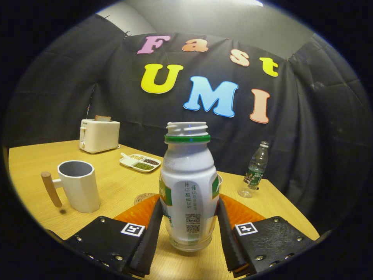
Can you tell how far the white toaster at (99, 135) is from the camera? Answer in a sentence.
The distance between the lens and the white toaster at (99, 135) is 51.1 cm.
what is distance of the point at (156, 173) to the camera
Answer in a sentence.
In this image, the depth of the point at (156, 173) is roughly 45.4 cm.
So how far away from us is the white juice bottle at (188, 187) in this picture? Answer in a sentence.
The distance from the camera to the white juice bottle at (188, 187) is 9.3 cm.
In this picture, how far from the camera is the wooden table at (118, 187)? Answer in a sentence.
In this image, the depth of the wooden table at (118, 187) is roughly 29.3 cm.
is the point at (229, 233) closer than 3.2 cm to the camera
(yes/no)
No
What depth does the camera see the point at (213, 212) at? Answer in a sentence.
The distance from the camera to the point at (213, 212) is 10.5 cm.
